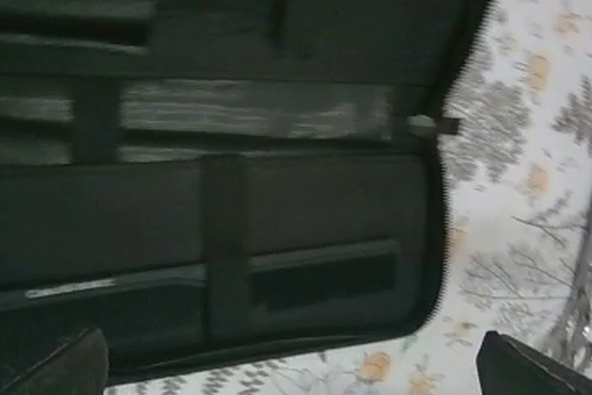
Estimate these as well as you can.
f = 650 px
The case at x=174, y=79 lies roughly 0.130 m from the fingertips.
